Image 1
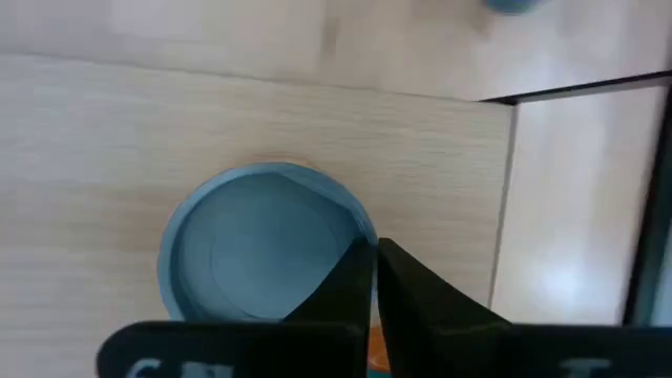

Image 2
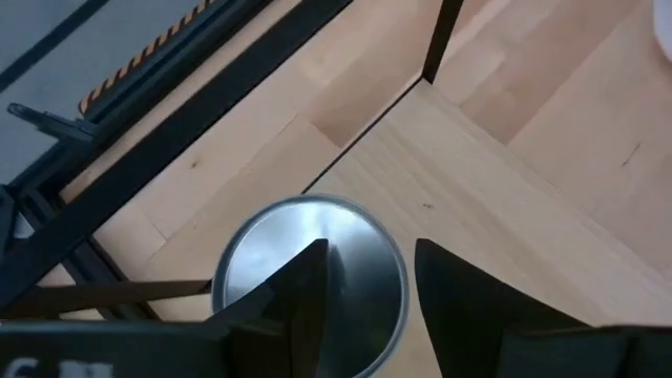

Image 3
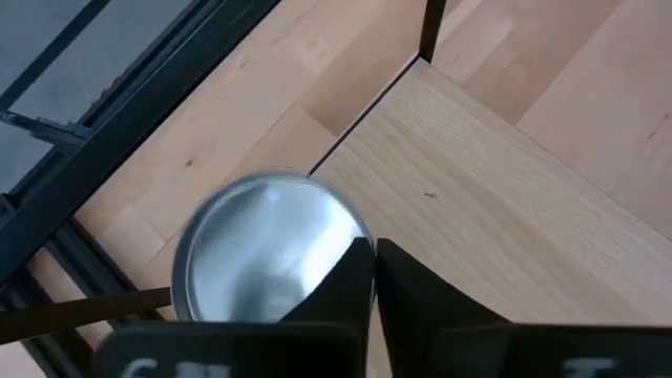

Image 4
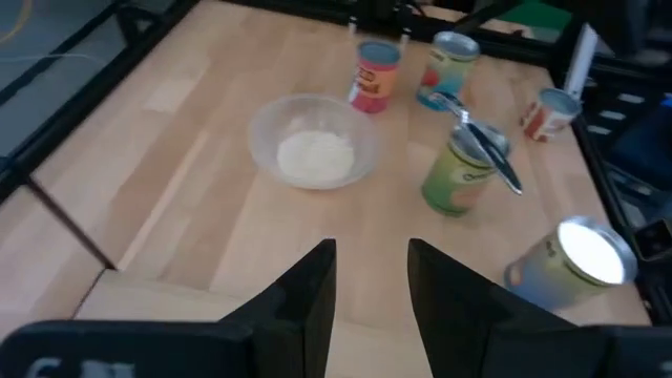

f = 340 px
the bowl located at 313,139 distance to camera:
45.7cm
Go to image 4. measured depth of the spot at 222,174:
41.9cm
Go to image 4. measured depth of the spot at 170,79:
51.9cm
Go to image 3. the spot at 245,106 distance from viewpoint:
26.6cm
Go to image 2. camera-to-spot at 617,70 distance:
27.7cm
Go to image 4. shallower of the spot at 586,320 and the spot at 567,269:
The spot at 567,269
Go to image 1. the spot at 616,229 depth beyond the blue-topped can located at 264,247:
11.4cm
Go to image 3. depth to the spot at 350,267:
8.3cm
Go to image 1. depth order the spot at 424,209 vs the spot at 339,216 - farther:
The spot at 424,209
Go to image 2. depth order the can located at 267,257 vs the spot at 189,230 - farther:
The spot at 189,230
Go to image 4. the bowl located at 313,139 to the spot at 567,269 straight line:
31.7cm
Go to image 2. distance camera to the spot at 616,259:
20.3cm
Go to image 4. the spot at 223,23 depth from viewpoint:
63.8cm
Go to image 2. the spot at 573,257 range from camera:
20.5cm
